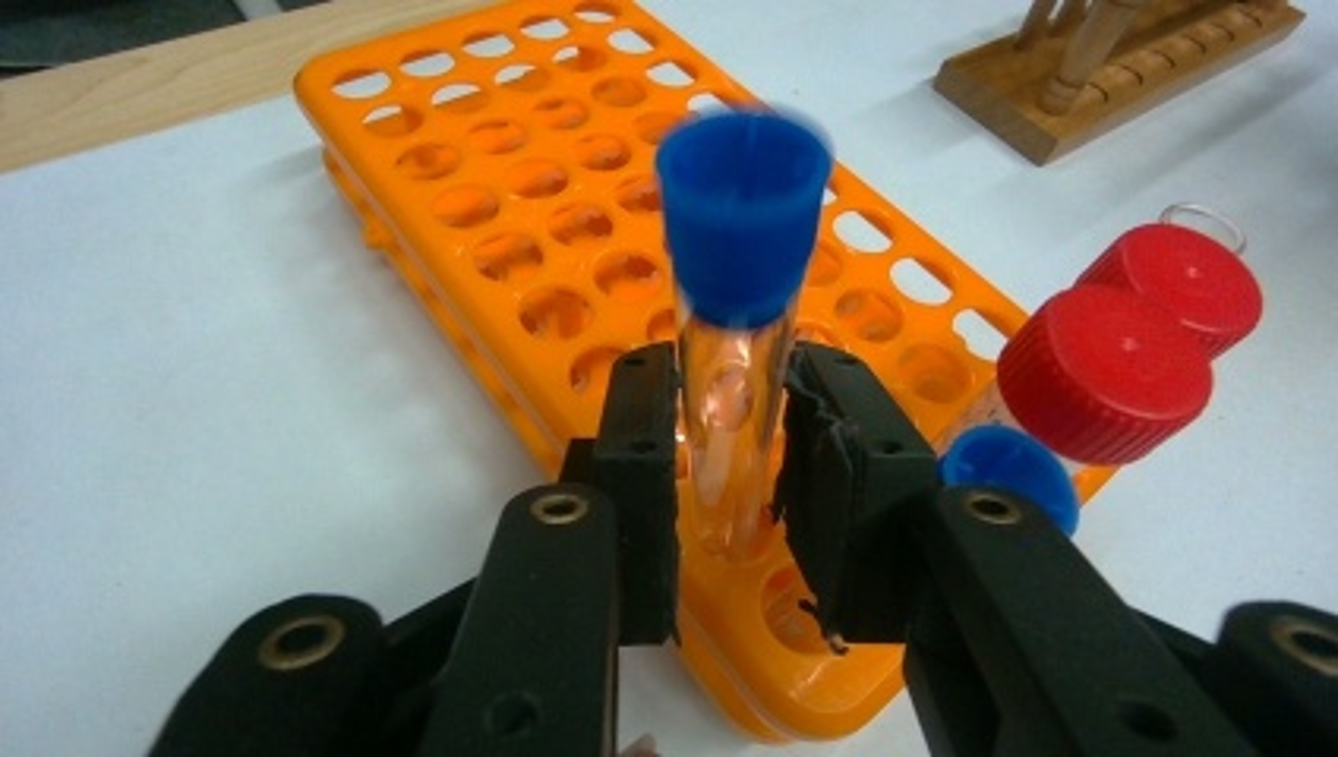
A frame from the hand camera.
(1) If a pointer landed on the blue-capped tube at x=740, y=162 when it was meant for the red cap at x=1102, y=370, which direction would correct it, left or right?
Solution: Right
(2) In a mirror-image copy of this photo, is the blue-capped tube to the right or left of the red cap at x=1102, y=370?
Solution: Right
